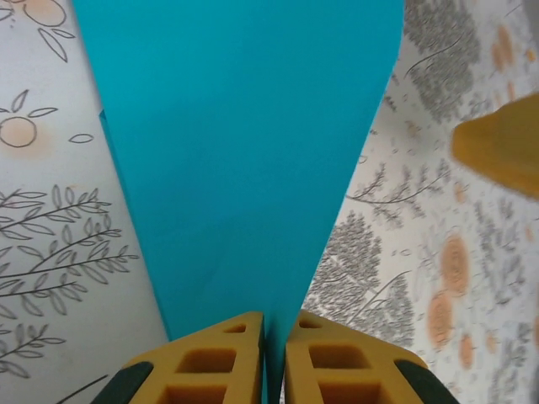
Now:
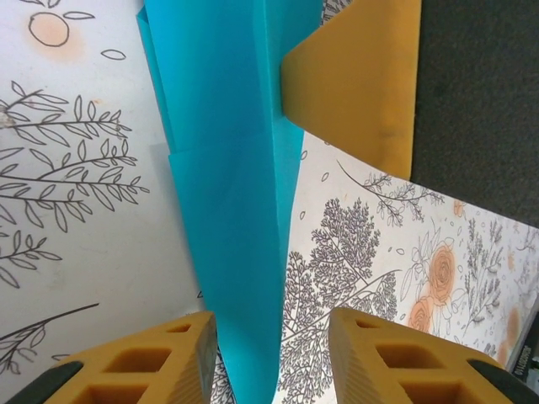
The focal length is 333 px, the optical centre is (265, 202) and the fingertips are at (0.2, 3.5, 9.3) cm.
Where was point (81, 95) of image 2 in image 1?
[57, 184]
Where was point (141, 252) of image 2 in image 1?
[141, 316]
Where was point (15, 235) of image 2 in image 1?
[17, 329]
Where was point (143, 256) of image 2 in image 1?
[143, 319]
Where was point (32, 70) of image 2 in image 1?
[8, 173]
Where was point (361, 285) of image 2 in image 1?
[370, 296]
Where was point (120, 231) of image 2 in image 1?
[117, 301]
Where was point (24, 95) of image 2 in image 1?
[4, 198]
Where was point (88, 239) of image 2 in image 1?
[87, 316]
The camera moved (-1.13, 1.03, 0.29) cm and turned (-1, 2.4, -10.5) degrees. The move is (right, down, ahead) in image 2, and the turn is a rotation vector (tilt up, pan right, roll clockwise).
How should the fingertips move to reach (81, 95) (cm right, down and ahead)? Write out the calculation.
In image 1: (57, 184)
Lens distortion: small
Corrected for the turn = (57, 184) rotated by (1, -2.4, 10.5) degrees = (44, 138)
Disparity in y = 138 - 95 = 43 px
Pixels from centre = 138 - 202 = -64 px
Depth = (focal length · move down - pixels from centre · move ahead) / disparity = (333 · 1.03 - (-64) · 0.29) / 43 = (342.99 - (-18.56)) / 43 = 361.55 / 43 = 8.4 cm
Right of the camera = (x - centre x) · depth / focal length = (81 - 265) · 8.4 / 333 = -4.6 cm
Down from the camera = (y - centre y) · depth / focal length = (95 - 202) · 8.4 / 333 = -2.7 cm
From the fingertips = (right, down, depth) - fingertips = (-4.6, -2.7, 8.4) - (0.2, 3.5, 9.3) = (-4.8, -6.2, -0.9) cm
Is that point where the fingertips would close? no
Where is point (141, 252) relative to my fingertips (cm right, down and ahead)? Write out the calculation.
In image 1: (141, 316)
Lens distortion: small
Corrected for the turn = (141, 316) rotated by (1, -2.4, 10.5) degrees = (107, 286)
Disparity in x = 107 - 141 = -34 px
Pixels from centre = 107 - 265 = -158 px
Depth = (focal length · move right - pixels from centre · move ahead) / disparity = (333 · (-1.13) - (-158) · 0.29) / (-34) = (-376.29 - (-45.82)) / (-34) = -330.47 / (-34) = 9.7 cm
Right of the camera = (x - centre x) · depth / focal length = (141 - 265) · 9.7 / 333 = -3.6 cm
Down from the camera = (y - centre y) · depth / focal length = (252 - 202) · 9.7 / 333 = 1.5 cm
From the fingertips = (right, down, depth) - fingertips = (-3.6, 1.5, 9.7) - (0.2, 3.5, 9.3) = (-3.8, -2.0, 0.4) cm
Is that point where the fingertips would close? maybe
